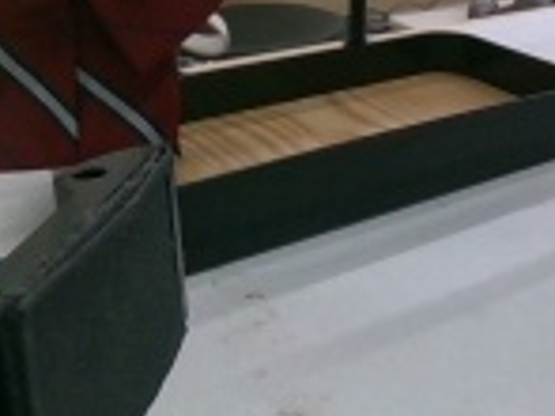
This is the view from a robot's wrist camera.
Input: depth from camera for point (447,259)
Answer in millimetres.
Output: 257 mm
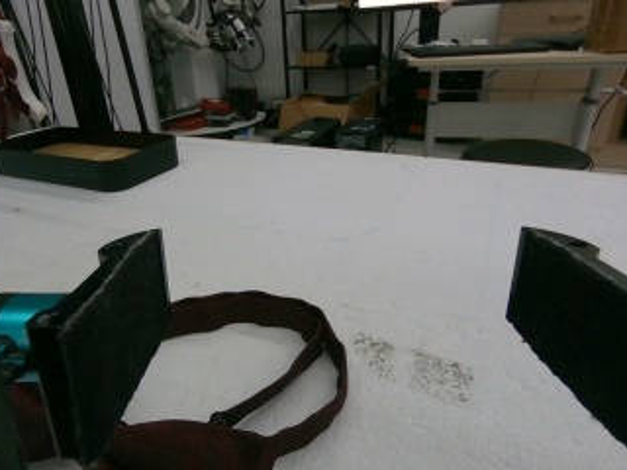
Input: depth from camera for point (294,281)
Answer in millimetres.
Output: 241 mm
